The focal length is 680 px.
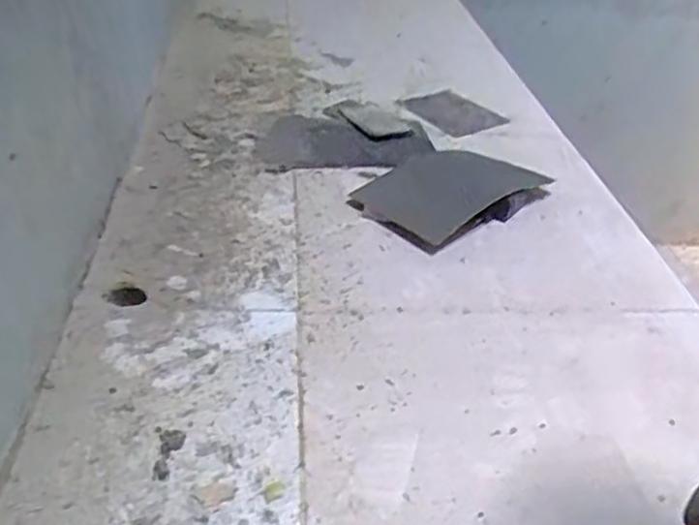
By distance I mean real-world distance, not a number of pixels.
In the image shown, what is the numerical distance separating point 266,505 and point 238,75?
82.7 cm

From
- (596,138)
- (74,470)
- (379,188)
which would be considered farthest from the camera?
(596,138)

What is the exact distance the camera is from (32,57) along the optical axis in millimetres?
835

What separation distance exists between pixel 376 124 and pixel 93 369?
578mm

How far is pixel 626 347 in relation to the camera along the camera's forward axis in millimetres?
625

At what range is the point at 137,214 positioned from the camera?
731mm

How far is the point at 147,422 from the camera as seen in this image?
1.670 feet

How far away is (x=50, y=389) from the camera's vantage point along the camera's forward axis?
52.4 cm

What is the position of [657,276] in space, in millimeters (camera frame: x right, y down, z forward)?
(324, 15, 709)

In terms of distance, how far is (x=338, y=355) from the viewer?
59.0 centimetres

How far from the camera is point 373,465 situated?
49.7cm

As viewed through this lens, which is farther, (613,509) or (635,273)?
(635,273)

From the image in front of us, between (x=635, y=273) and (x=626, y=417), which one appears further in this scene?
(x=635, y=273)

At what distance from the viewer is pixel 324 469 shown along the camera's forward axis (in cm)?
49.1

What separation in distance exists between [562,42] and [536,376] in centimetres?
136.2

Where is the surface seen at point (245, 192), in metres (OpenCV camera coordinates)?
(-0.124, -0.084, 0.804)

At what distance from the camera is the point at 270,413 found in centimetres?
52.9

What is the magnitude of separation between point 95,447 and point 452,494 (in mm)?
258

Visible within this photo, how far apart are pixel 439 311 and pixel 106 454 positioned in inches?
12.52

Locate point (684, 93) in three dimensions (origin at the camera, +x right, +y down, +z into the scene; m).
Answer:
(0.881, -0.444, 1.774)

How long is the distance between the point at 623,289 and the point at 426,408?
27.8cm

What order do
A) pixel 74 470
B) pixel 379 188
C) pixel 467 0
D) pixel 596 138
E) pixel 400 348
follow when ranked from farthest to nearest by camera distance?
pixel 596 138
pixel 467 0
pixel 379 188
pixel 400 348
pixel 74 470

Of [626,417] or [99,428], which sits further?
[626,417]
